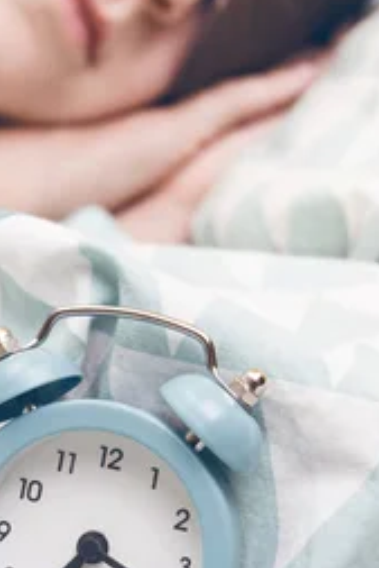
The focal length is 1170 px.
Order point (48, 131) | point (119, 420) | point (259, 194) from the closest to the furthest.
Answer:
point (119, 420)
point (259, 194)
point (48, 131)

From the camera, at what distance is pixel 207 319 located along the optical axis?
0.50m

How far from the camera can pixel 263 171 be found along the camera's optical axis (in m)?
0.77

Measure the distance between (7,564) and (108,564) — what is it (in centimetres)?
4

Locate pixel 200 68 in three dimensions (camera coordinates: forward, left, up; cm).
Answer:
(90, -1, 17)

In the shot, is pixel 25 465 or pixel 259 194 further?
pixel 259 194

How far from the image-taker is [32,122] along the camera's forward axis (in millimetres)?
902

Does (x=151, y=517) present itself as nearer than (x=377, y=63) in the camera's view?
Yes

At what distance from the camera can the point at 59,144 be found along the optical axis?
89cm

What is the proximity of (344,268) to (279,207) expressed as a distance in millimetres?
102

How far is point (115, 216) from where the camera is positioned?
901 millimetres

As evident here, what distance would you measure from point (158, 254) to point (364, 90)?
0.84 feet

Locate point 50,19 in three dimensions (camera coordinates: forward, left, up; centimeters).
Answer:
(80, 10, 18)

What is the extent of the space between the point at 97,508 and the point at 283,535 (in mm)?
74

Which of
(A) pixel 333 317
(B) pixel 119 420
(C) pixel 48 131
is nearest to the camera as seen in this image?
(B) pixel 119 420

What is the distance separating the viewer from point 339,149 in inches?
30.1

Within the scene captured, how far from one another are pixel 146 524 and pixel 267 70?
574mm

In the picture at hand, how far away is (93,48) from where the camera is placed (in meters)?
0.83

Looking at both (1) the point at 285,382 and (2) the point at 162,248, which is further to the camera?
(2) the point at 162,248

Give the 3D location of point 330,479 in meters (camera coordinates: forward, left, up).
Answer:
(0.48, -0.06, -0.08)

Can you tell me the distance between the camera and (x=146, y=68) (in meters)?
0.88

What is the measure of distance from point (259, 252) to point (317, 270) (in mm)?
83

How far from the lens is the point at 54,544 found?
46 centimetres
